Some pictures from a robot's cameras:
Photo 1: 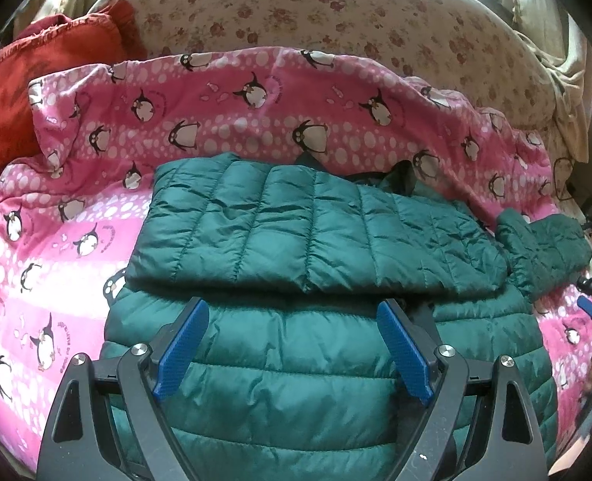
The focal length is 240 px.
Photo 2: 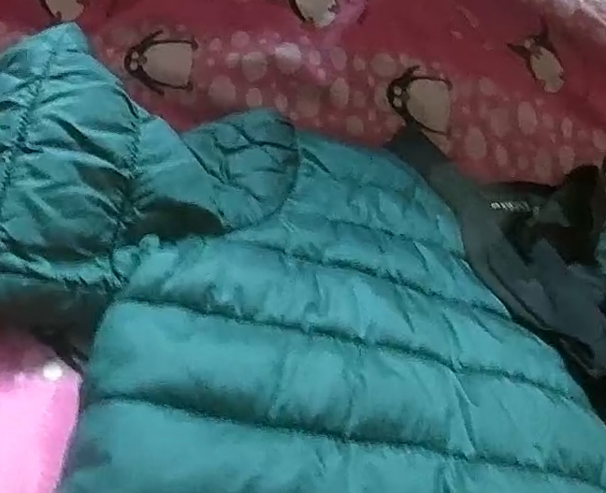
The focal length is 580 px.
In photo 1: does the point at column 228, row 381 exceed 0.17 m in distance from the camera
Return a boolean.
false
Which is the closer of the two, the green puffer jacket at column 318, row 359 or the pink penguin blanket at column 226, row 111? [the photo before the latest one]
green puffer jacket
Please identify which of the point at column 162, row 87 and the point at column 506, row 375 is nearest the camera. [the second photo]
point at column 506, row 375
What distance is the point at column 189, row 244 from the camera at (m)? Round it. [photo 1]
0.17
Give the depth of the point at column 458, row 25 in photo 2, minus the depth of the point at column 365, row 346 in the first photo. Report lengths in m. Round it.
0.27
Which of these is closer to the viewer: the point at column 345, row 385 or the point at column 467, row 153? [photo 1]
point at column 345, row 385
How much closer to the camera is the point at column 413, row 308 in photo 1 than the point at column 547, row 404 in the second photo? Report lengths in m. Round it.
0.05
